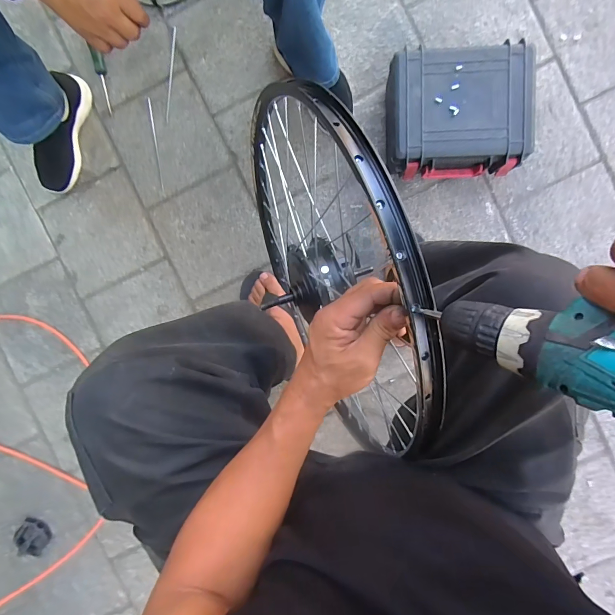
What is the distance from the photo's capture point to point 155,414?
0.365m

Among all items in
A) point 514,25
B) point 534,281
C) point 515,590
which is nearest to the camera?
point 515,590

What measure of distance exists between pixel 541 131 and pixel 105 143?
100.6cm

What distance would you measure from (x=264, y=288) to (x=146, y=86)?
57.1 cm

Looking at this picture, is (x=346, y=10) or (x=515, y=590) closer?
(x=515, y=590)

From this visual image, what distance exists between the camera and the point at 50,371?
2.714 ft

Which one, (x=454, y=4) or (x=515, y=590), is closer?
(x=515, y=590)

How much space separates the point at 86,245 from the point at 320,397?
77.8 cm

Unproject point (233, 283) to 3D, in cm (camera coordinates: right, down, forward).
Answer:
(-17.4, -5.7, 82.4)

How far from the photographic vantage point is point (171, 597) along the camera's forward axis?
295mm

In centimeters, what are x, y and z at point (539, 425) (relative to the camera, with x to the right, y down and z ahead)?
(21.3, 10.8, 32.3)

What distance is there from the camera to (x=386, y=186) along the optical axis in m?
0.299

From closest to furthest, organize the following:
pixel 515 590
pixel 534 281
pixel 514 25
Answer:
1. pixel 515 590
2. pixel 534 281
3. pixel 514 25

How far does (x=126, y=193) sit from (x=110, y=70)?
0.307 meters

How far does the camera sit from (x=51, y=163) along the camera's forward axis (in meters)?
0.817

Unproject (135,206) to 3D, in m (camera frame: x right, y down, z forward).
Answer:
(-0.408, -0.240, 0.835)

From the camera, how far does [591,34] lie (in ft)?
2.545

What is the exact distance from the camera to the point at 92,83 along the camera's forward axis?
85.3 cm

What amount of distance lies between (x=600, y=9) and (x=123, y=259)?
1215 millimetres

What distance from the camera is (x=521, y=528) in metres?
0.339

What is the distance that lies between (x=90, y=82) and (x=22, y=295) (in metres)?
0.542

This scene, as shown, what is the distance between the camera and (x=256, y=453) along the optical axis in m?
0.341
